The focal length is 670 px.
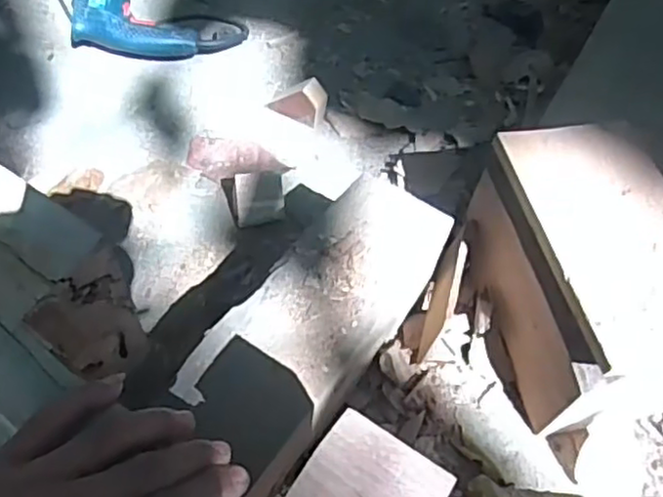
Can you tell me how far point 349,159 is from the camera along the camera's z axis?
0.86m

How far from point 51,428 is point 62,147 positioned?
59.9 cm

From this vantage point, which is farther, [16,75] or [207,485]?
[16,75]

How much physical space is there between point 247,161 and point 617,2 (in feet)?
1.75

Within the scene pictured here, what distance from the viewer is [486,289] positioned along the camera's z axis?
2.405ft

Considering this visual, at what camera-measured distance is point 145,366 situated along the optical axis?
27.01 inches

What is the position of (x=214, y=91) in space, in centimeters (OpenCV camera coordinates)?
(-16.4, -21.6, 90.4)

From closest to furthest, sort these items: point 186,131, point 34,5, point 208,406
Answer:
point 208,406
point 186,131
point 34,5

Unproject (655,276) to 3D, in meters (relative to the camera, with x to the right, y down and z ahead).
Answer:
(0.265, 0.023, 0.597)

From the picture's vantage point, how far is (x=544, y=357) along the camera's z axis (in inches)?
25.43

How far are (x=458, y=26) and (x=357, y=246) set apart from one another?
1.739ft

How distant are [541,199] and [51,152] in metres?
0.58

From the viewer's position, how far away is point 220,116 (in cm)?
88.2

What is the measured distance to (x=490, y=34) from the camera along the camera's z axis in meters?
0.99

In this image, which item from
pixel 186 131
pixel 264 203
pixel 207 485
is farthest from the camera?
pixel 186 131

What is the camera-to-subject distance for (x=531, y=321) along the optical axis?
654 mm

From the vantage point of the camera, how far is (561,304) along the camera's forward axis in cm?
59.7

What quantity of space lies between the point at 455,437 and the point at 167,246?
37.8cm

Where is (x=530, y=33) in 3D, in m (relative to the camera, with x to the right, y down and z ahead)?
(0.273, -0.302, 0.981)

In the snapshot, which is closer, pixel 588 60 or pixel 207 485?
pixel 207 485

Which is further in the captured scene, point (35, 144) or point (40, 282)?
point (35, 144)

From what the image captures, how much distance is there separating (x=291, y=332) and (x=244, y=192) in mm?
245

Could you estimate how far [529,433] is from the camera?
0.68 meters
